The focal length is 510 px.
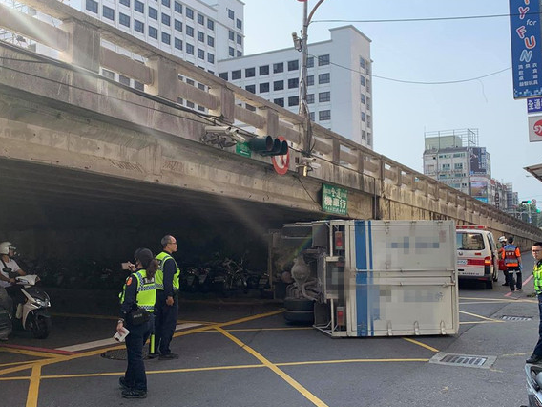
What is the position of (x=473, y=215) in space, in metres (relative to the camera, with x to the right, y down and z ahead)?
(12.84, 0.75, 32.69)

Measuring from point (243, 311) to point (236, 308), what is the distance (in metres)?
0.81

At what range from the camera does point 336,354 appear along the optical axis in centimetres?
784

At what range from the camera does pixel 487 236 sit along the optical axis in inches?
699

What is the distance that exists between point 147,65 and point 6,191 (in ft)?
17.7

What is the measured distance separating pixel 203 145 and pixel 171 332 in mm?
3697

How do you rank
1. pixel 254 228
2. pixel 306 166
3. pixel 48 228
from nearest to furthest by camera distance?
pixel 306 166, pixel 254 228, pixel 48 228

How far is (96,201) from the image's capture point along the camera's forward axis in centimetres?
1328

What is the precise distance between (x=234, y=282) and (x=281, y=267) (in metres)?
1.56

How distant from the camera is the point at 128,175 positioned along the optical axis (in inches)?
330

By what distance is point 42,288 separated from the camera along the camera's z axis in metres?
20.0

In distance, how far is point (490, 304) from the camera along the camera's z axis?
13789 millimetres

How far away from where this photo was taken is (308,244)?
11.4 meters

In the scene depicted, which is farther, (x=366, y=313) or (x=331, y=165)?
(x=331, y=165)

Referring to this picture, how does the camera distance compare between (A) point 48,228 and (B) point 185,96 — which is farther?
(A) point 48,228

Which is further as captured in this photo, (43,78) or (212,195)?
(212,195)

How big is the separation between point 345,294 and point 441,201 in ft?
57.8

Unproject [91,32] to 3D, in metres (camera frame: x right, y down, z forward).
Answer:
(-2.67, -2.53, 7.59)

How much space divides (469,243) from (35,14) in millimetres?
48004

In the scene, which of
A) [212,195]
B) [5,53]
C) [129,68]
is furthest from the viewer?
[212,195]

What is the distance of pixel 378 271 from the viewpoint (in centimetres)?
899

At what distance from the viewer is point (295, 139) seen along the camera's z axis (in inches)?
512

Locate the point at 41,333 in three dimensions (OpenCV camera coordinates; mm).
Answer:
(-4096, 2325, 9155)
